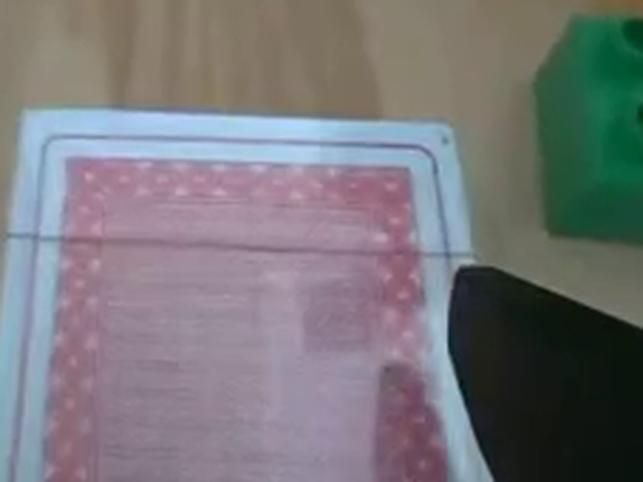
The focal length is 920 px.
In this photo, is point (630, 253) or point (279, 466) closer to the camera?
point (279, 466)

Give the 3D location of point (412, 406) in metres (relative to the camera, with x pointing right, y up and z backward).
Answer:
(0.012, -0.024, -0.147)

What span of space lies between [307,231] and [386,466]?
0.125ft

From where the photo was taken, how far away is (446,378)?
0.15m

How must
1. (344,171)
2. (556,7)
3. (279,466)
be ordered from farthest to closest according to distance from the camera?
(556,7), (344,171), (279,466)

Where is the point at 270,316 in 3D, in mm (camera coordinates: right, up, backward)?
(-9, -12, -148)

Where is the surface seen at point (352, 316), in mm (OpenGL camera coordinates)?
(4, -11, -151)

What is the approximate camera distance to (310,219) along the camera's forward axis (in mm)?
157

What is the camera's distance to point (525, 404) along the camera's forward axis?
99mm

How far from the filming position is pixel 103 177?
153 millimetres

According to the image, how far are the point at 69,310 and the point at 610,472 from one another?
3.29 inches

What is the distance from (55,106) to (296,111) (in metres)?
0.04

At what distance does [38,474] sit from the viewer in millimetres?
131

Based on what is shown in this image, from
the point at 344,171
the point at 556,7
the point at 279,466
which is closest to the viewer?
the point at 279,466

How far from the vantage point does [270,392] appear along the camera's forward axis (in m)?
0.14

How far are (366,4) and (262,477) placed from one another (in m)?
0.09

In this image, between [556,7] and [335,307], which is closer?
[335,307]

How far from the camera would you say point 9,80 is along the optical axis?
0.16 meters

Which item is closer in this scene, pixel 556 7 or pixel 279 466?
pixel 279 466

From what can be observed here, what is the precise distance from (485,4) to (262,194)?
0.204 ft

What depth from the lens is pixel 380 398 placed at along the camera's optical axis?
147mm

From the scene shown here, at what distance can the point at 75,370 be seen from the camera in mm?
139

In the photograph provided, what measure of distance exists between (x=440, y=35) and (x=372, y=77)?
0.056ft
